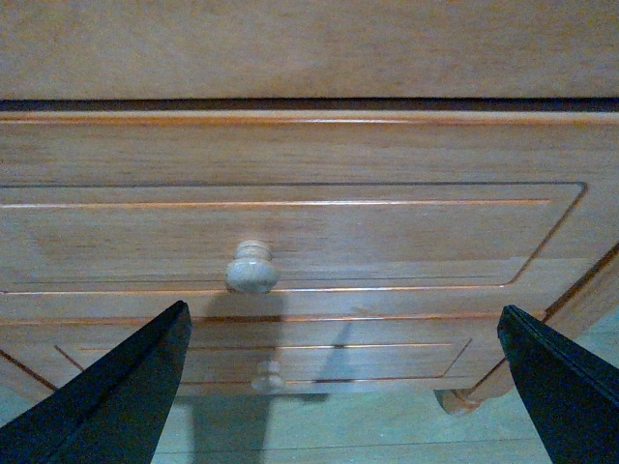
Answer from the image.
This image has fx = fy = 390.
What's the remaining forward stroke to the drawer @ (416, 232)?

Around 5.9 cm.

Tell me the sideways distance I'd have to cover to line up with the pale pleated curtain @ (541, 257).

Not in frame.

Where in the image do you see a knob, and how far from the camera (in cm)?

(252, 269), 15.1 cm

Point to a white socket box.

Can't see any white socket box.

